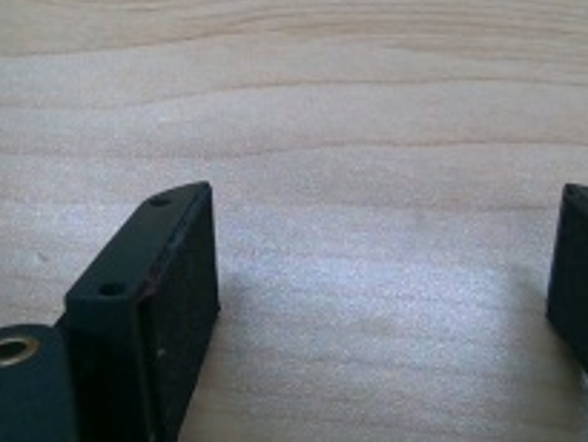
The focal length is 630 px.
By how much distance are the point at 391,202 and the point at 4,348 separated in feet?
0.238

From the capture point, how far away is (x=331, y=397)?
10.1 centimetres

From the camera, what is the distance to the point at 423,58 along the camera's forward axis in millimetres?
132

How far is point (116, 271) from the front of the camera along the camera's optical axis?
68mm

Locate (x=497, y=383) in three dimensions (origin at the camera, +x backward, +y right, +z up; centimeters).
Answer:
(-10.0, 3.3, -2.6)

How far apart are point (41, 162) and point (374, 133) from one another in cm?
6.6

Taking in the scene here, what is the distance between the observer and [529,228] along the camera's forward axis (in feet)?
0.369

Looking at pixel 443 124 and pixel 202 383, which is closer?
pixel 202 383

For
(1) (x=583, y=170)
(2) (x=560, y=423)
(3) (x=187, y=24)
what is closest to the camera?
(2) (x=560, y=423)

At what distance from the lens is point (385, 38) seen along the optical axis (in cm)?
13.5

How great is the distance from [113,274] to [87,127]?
6.9 centimetres

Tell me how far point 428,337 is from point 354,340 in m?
0.013

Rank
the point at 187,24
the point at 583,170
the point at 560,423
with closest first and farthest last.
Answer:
the point at 560,423 → the point at 583,170 → the point at 187,24

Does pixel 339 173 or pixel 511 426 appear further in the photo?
pixel 339 173

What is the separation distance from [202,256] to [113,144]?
51mm

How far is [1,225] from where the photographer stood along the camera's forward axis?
0.119 m

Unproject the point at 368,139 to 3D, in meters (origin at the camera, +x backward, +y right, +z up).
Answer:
(-0.123, 0.015, 0.016)

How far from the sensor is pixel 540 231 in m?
0.112

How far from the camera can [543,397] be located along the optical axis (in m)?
0.099

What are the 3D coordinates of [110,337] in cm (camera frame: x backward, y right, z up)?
(-6.4, -1.8, -1.2)

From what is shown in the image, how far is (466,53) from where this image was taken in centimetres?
13.2

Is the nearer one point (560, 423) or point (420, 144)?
point (560, 423)

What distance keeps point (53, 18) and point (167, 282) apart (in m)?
0.098
